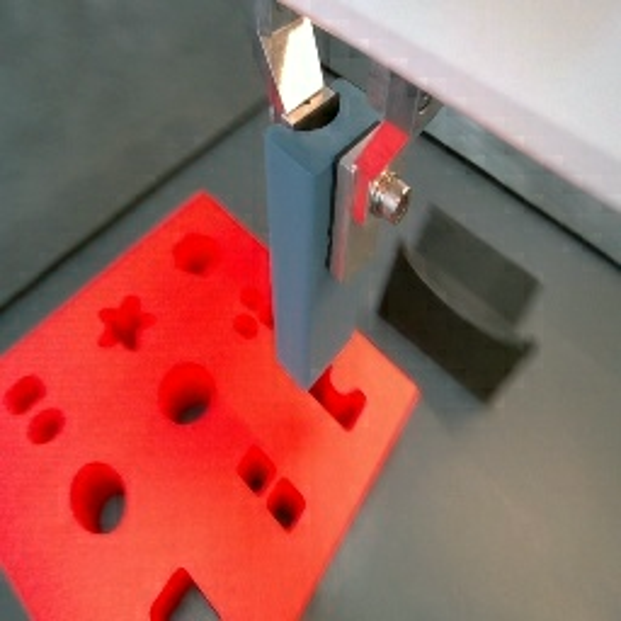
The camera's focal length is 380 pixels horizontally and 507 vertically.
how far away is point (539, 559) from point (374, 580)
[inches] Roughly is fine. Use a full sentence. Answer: Point (374, 580) and point (539, 559) sit about 5 in from each other.
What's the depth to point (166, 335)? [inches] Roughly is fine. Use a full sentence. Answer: From the lens, point (166, 335) is about 11 in away.
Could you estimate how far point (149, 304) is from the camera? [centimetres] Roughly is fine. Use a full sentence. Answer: The range from the camera to point (149, 304) is 29 cm.
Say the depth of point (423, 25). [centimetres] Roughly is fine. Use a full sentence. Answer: The range from the camera to point (423, 25) is 7 cm.
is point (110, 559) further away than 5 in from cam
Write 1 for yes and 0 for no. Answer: 1
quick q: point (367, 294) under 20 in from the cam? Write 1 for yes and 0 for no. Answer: 1
